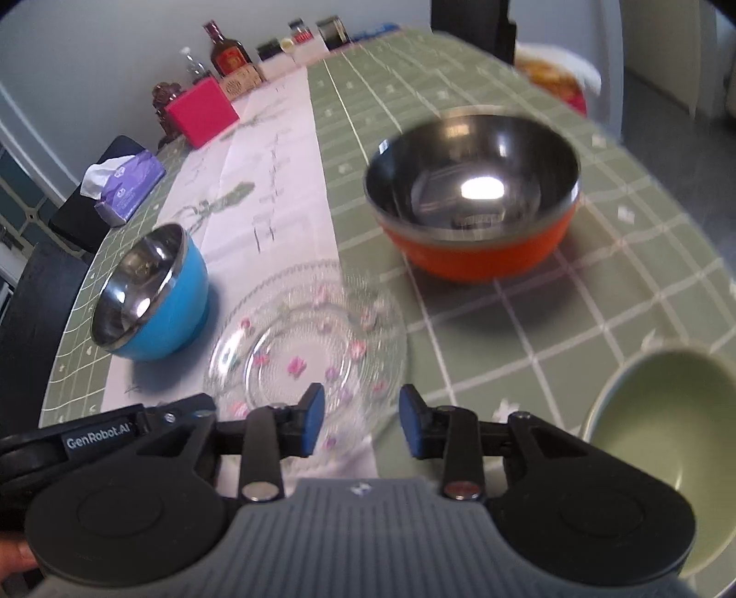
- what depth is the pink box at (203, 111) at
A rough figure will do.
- 0.57 metres
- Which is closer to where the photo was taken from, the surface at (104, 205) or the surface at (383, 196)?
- the surface at (383, 196)
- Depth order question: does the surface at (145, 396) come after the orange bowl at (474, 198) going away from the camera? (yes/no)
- yes
